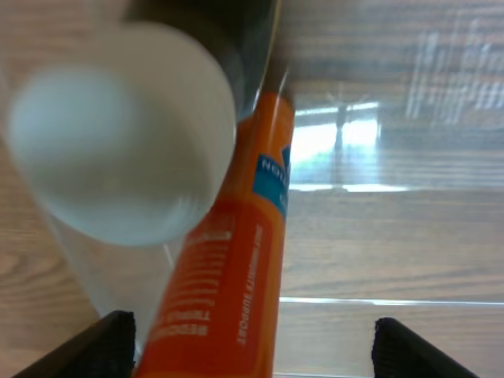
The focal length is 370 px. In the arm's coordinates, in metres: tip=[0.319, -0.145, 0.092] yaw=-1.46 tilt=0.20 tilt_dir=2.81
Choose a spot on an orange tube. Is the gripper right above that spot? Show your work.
Orange tube: at (207, 360)
Going straight down, the gripper lands at: (269, 150)
Gap right in the picture ≈ -0.006 m
Gap up in the picture ≈ 0.019 m, ignoring height (the point only appears below the landing spot because of the viewpoint)
Picture right, in the arm's axes = (cos(yaw), sin(yaw)) = (cos(-1.46), sin(-1.46)) = (0.111, -0.994)
Picture up, in the arm's axes = (-sin(yaw), cos(yaw)) = (0.994, 0.111)
Move = gap right × picture right + gap up × picture up = -0.006 × (0.111, -0.994) + 0.019 × (0.994, 0.111) = (0.018, 0.008) m
Goal = tip + move = (0.319, -0.145) + (0.018, 0.008) = (0.337, -0.137) m
Length of the move = √(0.018² + 0.008²) = 0.01970 m
Lined up (within 0.02 m)? 0.01970 < 0.02, so yes
